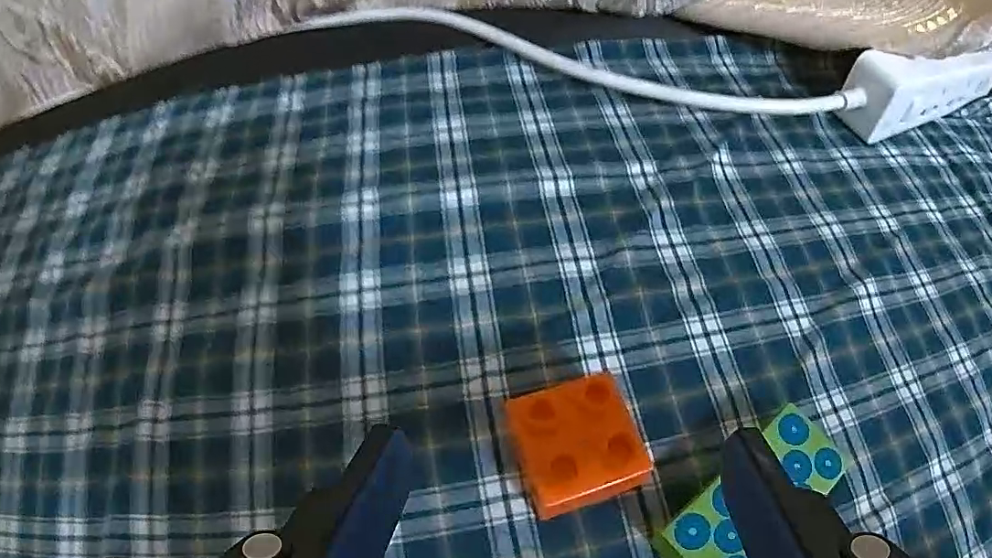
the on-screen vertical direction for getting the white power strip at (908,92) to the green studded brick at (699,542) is down
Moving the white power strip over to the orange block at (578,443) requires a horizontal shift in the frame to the left.
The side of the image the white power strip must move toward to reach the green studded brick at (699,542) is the left.
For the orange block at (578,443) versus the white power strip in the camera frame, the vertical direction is down.
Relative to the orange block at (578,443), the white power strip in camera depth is farther.
